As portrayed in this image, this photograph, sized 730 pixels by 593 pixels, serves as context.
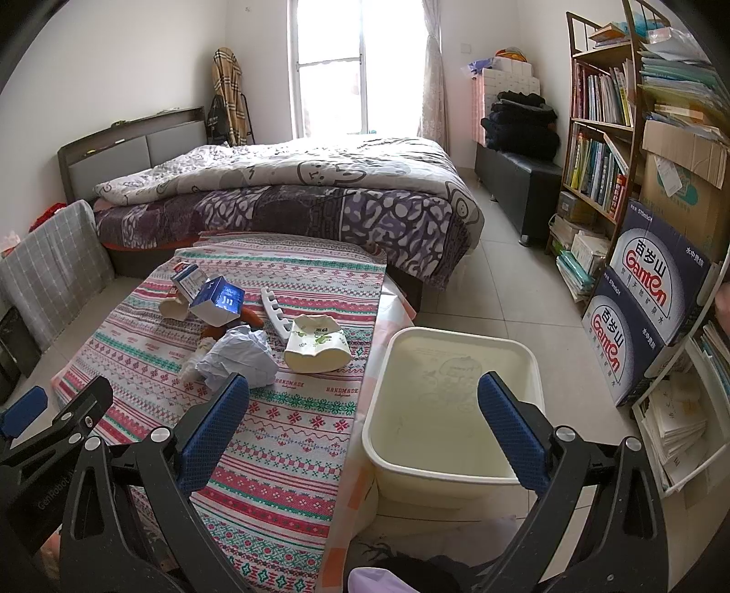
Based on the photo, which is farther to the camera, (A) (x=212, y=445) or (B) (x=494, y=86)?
(B) (x=494, y=86)

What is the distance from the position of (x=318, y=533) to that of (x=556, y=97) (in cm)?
222.5

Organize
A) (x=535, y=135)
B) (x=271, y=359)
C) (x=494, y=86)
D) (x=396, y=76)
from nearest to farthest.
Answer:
1. (x=271, y=359)
2. (x=535, y=135)
3. (x=494, y=86)
4. (x=396, y=76)

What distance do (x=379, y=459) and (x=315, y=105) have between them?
2.97 meters

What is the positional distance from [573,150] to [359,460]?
4.239 ft

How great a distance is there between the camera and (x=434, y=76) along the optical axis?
70.87 inches

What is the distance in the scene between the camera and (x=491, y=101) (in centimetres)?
148.4

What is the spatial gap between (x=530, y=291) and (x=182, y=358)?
1.07 meters

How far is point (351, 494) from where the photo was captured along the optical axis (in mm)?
244

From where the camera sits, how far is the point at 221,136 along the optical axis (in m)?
2.08

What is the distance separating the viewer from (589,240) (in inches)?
30.25

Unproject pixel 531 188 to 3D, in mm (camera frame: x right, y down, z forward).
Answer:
(734, -485, 1015)

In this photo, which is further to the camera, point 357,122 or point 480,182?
point 357,122

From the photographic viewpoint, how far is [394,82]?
6.634 feet

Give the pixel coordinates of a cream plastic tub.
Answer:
(456, 475)

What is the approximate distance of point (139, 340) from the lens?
15.64 inches

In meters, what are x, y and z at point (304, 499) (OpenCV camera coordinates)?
(-0.061, 0.201, 0.224)

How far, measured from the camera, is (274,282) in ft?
1.73
